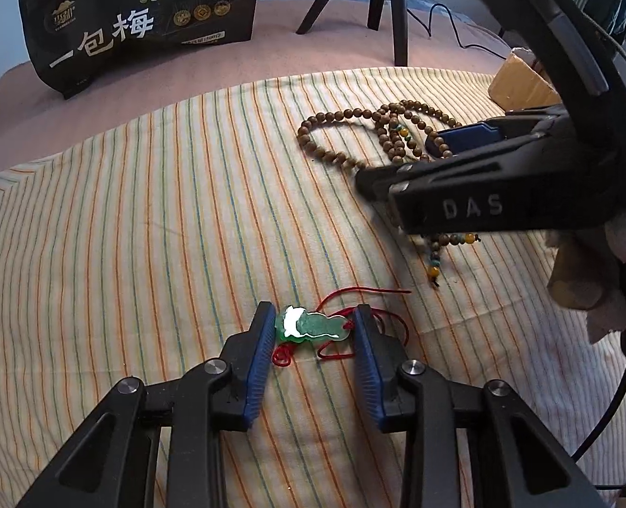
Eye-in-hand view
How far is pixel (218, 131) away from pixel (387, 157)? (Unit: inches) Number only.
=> 4.3
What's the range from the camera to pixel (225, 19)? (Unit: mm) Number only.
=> 208
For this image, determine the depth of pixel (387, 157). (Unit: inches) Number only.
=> 6.8
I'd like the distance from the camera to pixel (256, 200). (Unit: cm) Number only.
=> 14.7
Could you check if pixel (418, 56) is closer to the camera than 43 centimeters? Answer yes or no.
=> yes
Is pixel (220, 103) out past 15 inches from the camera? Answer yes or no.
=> no
